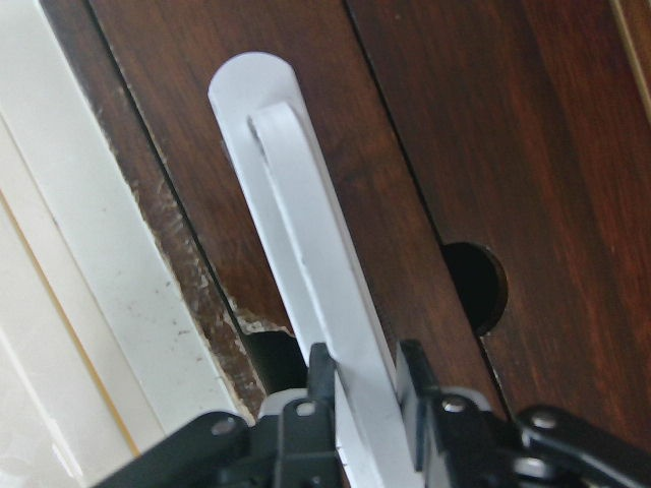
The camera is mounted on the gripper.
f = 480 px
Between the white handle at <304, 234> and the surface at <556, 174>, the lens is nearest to the white handle at <304, 234>.
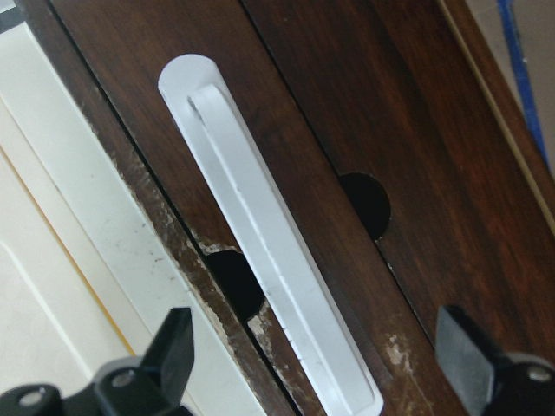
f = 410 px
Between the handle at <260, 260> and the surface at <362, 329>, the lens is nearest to the handle at <260, 260>.
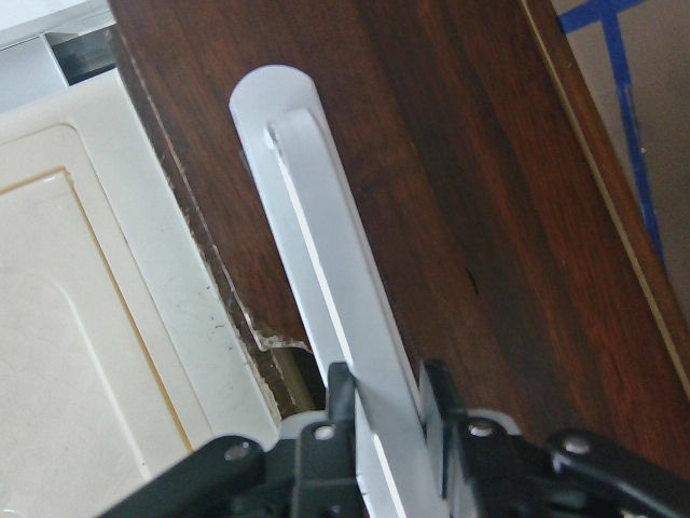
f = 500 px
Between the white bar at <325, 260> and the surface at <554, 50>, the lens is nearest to the white bar at <325, 260>.
